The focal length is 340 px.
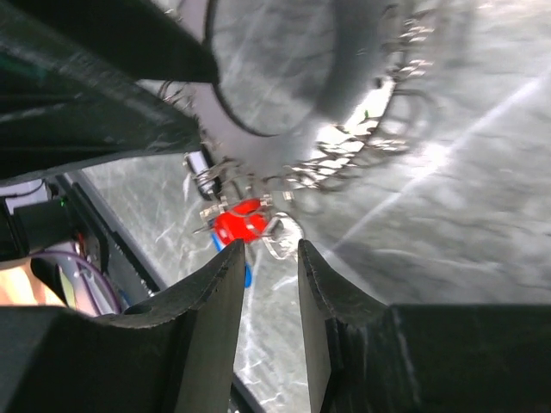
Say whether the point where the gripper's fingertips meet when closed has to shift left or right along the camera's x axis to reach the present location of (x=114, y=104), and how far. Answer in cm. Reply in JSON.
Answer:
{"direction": "left", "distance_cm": 4.5}

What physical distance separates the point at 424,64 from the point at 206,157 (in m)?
0.14

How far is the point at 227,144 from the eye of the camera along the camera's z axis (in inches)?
7.73

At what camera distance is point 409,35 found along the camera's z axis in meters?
0.11

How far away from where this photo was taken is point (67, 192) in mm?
456

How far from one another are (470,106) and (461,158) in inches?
0.66

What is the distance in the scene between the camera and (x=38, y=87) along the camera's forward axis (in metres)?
0.09

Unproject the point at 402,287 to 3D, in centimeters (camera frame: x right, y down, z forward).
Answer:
(4.9, 3.4, 13.8)

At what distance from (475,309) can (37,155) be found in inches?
5.14

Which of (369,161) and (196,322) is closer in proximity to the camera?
(196,322)

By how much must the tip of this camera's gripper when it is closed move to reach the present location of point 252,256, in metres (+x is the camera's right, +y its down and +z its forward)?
(-0.012, 0.013, 0.056)

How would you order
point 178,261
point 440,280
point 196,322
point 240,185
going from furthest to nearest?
1. point 178,261
2. point 240,185
3. point 440,280
4. point 196,322

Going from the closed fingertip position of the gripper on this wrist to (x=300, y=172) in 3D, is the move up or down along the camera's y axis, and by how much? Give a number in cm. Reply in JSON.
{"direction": "up", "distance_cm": 3.4}

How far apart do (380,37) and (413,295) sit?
9.9 cm

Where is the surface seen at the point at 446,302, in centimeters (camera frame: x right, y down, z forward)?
(6.2, 3.7, 12.6)

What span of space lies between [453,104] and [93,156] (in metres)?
0.12

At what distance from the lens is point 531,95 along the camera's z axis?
9.4 centimetres

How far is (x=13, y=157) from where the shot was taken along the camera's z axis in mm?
110

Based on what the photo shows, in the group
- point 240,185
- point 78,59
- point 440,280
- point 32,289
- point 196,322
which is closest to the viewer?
point 196,322

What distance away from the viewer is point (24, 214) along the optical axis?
413 millimetres

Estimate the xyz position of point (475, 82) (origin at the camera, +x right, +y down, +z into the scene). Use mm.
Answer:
(59, -38, 103)

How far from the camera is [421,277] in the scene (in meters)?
0.13

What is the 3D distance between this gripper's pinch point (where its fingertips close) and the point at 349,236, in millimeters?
36

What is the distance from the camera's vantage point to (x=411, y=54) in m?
0.11

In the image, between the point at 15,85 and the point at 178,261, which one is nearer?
the point at 15,85

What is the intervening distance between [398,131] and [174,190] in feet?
0.60
